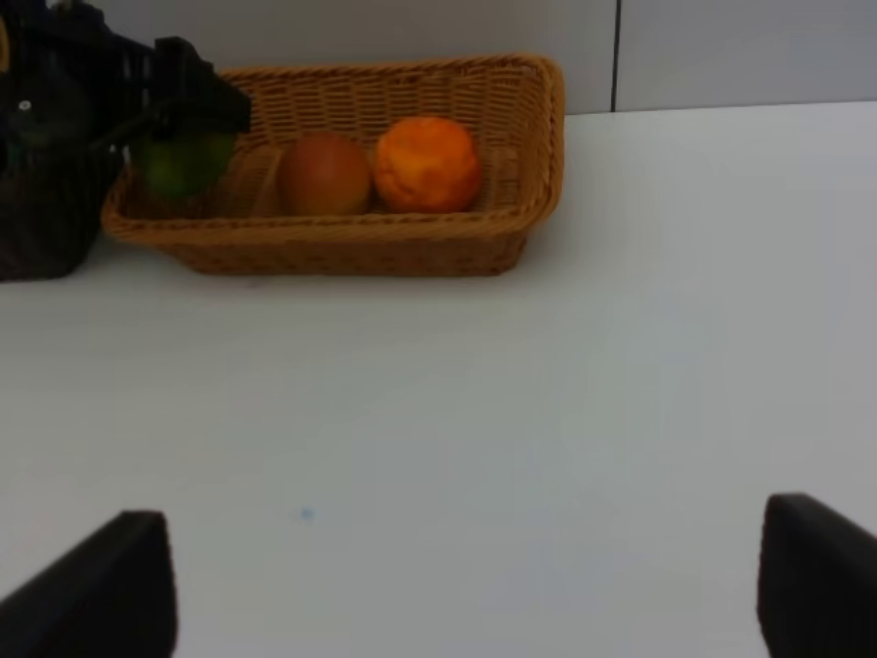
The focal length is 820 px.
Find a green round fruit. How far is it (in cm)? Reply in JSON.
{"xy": [178, 167], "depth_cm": 53.0}
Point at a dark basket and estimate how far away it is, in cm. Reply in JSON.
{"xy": [50, 202], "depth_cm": 54.6}
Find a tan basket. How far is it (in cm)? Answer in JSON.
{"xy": [233, 229], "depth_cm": 50.5}
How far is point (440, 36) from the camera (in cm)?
64.1
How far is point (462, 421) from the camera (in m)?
0.47
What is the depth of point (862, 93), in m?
0.64
